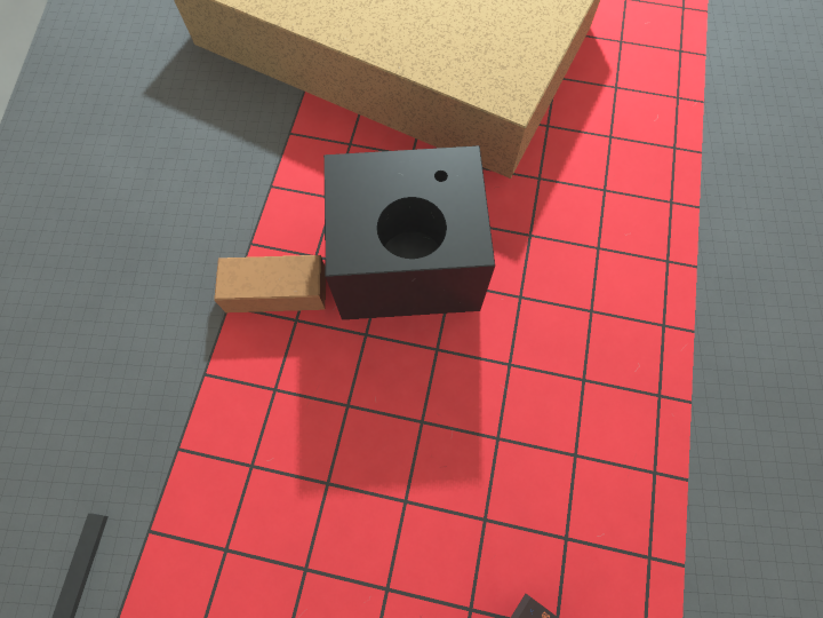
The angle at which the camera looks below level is 70°.
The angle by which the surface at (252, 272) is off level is 0°.
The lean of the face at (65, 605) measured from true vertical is 89°.
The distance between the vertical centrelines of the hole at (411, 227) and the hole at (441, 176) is 3.3 centimeters.
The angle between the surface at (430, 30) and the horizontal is 0°.
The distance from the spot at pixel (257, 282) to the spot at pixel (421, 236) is 9.5 centimeters.
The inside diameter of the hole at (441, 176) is 0.7 centimeters.
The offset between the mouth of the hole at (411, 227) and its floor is 3.7 centimeters.
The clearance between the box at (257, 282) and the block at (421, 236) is 0.9 centimeters.
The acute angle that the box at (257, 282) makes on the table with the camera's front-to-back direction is 89°.
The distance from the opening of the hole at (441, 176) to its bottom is 0.8 centimeters.
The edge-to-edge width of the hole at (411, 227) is 3.4 centimeters.
